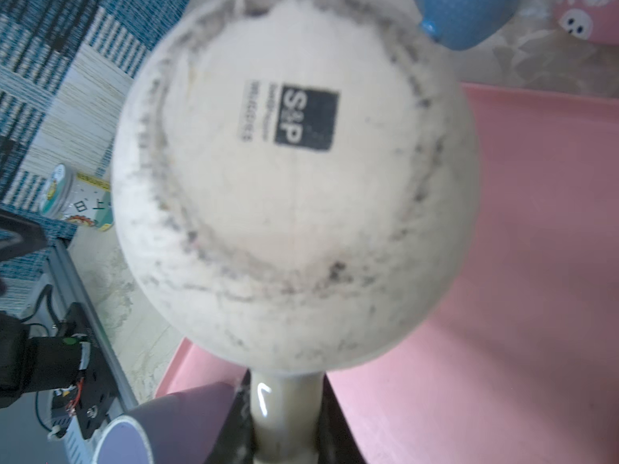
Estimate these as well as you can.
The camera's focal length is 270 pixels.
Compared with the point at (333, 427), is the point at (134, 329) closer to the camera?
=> No
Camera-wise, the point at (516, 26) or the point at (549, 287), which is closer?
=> Looking at the point at (516, 26) and the point at (549, 287), what sits nearer the lens is the point at (549, 287).
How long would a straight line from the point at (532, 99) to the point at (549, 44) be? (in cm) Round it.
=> A straight line from the point at (532, 99) to the point at (549, 44) would be 5 cm long.
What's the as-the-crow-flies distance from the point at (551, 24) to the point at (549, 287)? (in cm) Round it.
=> The segment joining the point at (551, 24) and the point at (549, 287) has a length of 17 cm.
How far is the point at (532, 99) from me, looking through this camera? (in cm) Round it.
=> In camera coordinates, the point at (532, 99) has a depth of 18 cm.
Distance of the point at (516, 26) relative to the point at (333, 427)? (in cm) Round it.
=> The point at (516, 26) lies at a distance from the point at (333, 427) of about 27 cm.
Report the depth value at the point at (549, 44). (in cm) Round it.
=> From the lens, the point at (549, 44) is about 20 cm away.
